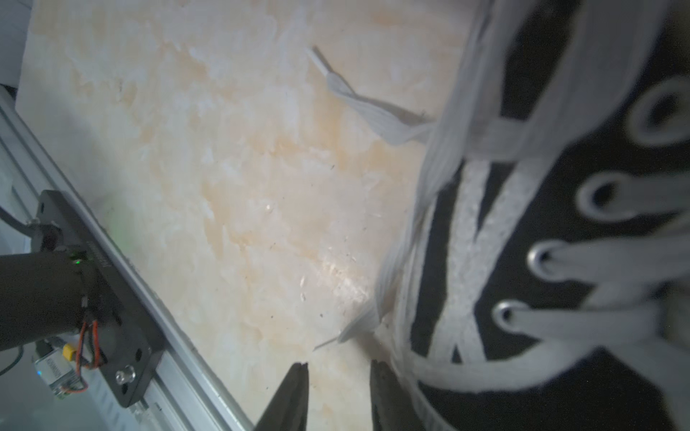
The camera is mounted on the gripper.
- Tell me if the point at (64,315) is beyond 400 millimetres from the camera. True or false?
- False
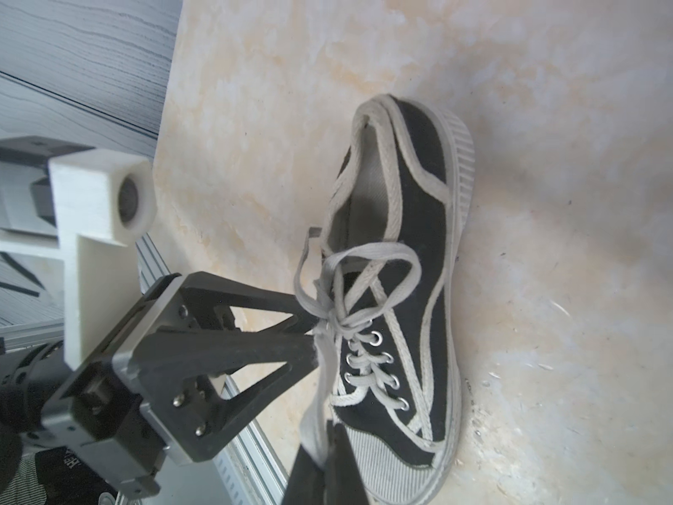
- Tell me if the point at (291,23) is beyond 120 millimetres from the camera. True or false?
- True
